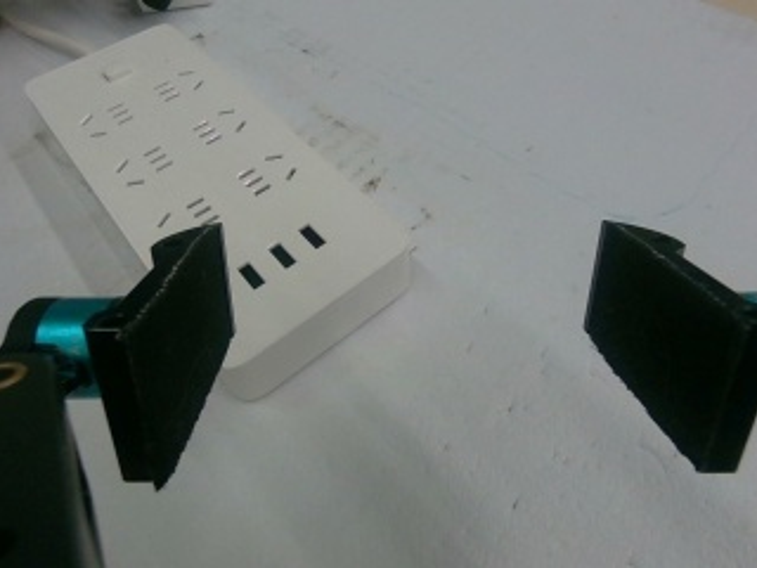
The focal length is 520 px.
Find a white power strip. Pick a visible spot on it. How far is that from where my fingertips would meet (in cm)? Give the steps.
Where the fingertips would meet: at (408, 313), depth: about 11.2 cm
White power strip: at (190, 159), depth: about 22.9 cm
Ahead = object depth - fingertip depth = 22.9 - 11.2 = 11.7 cm
Right of the fingertips: about -8.8 cm
Down from the fingertips: about -6.2 cm
Total distance = sqrt(ahead^2 + right^2 + down^2) = sqrt(11.7^2 + (-8.8)^2 + (-6.2)^2) = 15.9 cm
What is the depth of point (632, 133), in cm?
26.5
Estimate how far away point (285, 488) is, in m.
0.177
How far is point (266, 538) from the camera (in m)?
0.168
